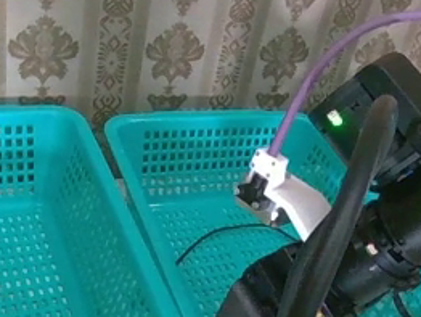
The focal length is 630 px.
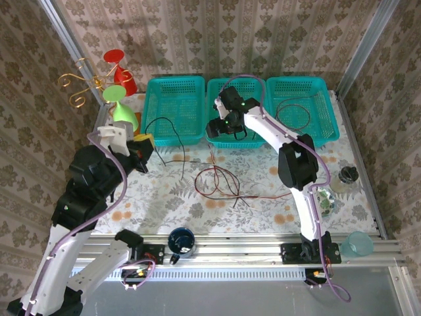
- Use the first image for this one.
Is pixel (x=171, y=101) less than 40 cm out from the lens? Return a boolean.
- false
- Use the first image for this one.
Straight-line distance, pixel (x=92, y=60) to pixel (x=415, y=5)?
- 41.6 cm
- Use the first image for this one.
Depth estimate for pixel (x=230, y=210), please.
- 74.9 cm
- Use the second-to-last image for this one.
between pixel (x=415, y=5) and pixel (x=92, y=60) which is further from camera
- pixel (x=415, y=5)
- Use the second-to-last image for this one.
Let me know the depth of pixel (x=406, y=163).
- 37.2 cm
